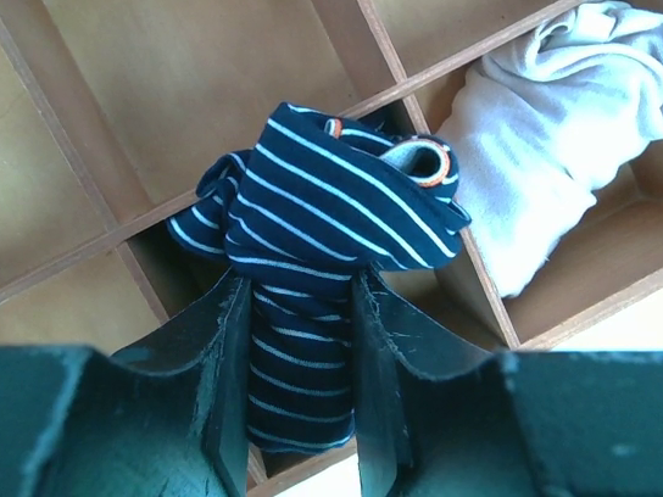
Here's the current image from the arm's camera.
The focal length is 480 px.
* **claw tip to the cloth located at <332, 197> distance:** 3.3 centimeters.
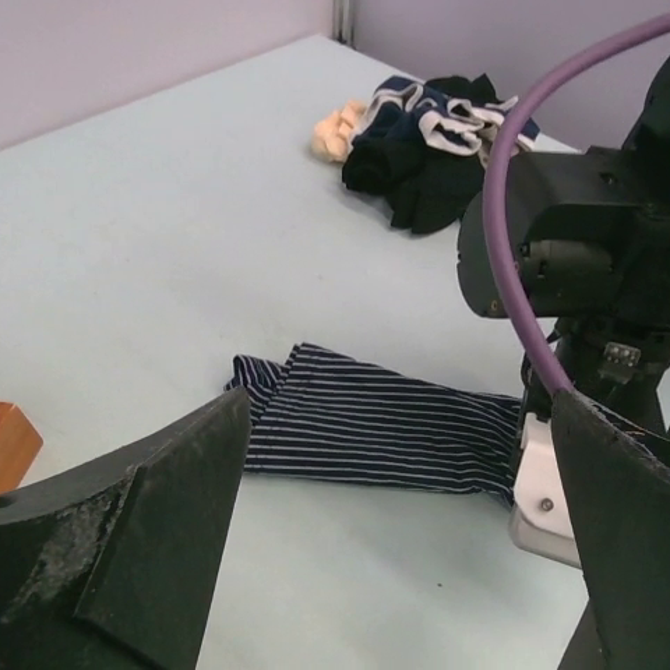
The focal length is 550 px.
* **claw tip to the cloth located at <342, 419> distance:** 25.3 centimeters.
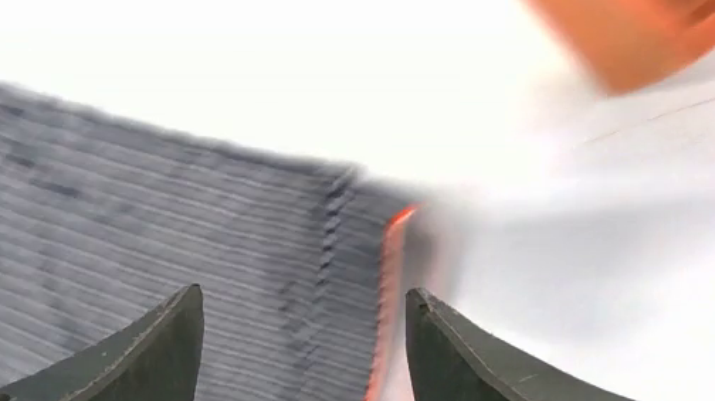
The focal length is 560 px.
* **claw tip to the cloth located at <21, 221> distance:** 13.8 centimeters.
